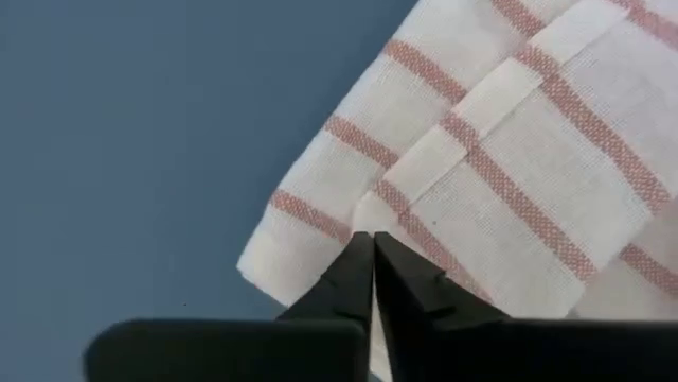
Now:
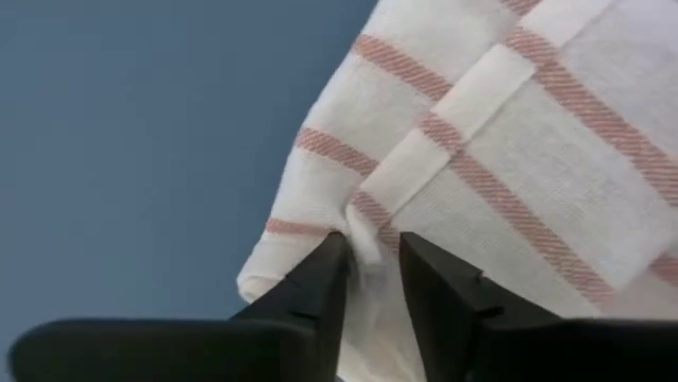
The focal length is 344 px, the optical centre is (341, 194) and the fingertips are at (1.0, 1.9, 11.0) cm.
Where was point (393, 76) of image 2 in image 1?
[418, 78]
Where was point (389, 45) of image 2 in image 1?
[417, 50]
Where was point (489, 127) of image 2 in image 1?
[501, 128]
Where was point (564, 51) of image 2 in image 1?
[565, 67]
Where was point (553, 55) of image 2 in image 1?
[556, 70]
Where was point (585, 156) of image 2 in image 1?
[577, 156]
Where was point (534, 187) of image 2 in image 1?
[535, 181]
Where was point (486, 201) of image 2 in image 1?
[495, 192]
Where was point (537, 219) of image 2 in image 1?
[537, 208]
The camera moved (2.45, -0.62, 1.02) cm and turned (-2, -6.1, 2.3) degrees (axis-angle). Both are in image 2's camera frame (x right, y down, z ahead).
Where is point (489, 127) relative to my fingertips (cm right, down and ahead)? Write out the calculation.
Match in image 1: (501, 128)
Lens distortion: small
With the camera's turn undone = (501, 128) rotated by (2, 6.1, -2.3) degrees = (546, 104)
Parallax in x = 546 - 489 = 57 px
Pixels from centre = 546 - 341 = 205 px
Depth = (focal length * move right - pixels from centre * move ahead) / parallax = (344 * 2.45 - 205 * 1.02) / 57 = (842.8 - 209.1) / 57 = 633.7 / 57 = 11.1 cm
Right of the camera = (x - centre x) * depth / focal length = (489 - 341) * 11.1 / 344 = 4.8 cm
Down from the camera = (y - centre y) * depth / focal length = (127 - 194) * 11.1 / 344 = -2.2 cm
From the fingertips = (right, down, depth) - fingertips = (4.8, -2.2, 11.1) - (1.0, 1.9, 11.0) = (3.8, -4.1, 0.1) cm
Would the fingertips close on that exact spot? no
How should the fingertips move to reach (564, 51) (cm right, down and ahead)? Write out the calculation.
Match in image 1: (565, 67)
Lens distortion: small
With the camera's turn undone = (565, 67) rotated by (2, 6.1, -2.3) degrees = (619, 32)
Parallax in x = 619 - 564 = 55 px
Pixels from centre = 619 - 341 = 278 px
Depth = (focal length * move right - pixels from centre * move ahead) / parallax = (344 * 2.45 - 278 * 1.02) / 55 = (842.8 - 283.56) / 55 = 559.24 / 55 = 10.2 cm
Right of the camera = (x - centre x) * depth / focal length = (564 - 341) * 10.2 / 344 = 6.6 cm
Down from the camera = (y - centre y) * depth / focal length = (51 - 194) * 10.2 / 344 = -4.2 cm
From the fingertips = (right, down, depth) - fingertips = (6.6, -4.2, 10.2) - (1.0, 1.9, 11.0) = (5.6, -6.1, -0.8) cm
Would the fingertips close on that exact spot? no
